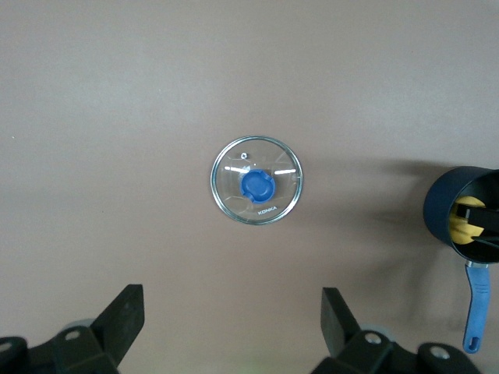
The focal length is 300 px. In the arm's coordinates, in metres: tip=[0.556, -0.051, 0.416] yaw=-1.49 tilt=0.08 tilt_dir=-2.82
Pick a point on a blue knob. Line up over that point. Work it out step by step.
Blue knob: pixel (257, 183)
Spot straight below the gripper: (241, 190)
Error right in the picture ≈ 0.027 m
Error up in the picture ≈ 0.013 m
Picture right, in the arm's axes = (cos(yaw), sin(yaw)) = (cos(-1.49), sin(-1.49)) = (0.081, -0.997)
Picture up, in the arm's axes = (-sin(yaw), cos(yaw)) = (0.997, 0.081)
Move = error right * picture right + error up * picture up = 0.027 * (0.081, -0.997) + 0.013 * (0.997, 0.081) = (0.015, -0.026) m
Target = tip + move = (0.556, -0.051) + (0.015, -0.026) = (0.571, -0.077) m
Length of the move = sqrt(0.015^2 + (-0.026)^2) = 0.030 m
Lined up already (within 0.02 m)? 0.030 >= 0.02, so no
